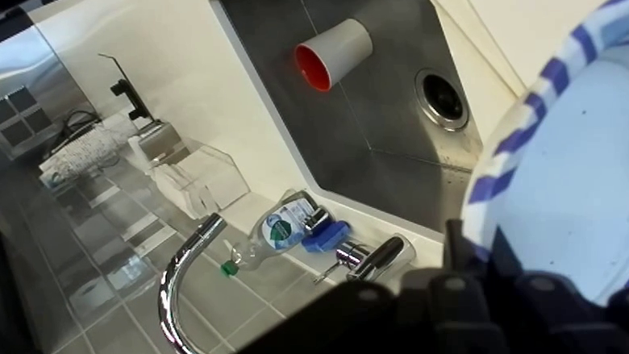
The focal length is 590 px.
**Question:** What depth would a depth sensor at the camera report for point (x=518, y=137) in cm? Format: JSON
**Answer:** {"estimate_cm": 13.5}

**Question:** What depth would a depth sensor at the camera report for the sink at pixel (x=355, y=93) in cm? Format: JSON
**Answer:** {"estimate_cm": 117.1}

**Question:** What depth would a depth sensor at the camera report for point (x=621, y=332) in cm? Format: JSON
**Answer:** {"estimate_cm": 9.8}

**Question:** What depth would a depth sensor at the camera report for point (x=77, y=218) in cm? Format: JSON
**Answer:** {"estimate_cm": 197.8}

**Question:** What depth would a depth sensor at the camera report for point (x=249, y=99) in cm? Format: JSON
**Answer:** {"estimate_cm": 115.6}

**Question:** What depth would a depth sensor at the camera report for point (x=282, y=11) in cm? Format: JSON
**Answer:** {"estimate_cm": 110.9}

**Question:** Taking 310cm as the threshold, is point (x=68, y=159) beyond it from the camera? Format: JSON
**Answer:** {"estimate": false}

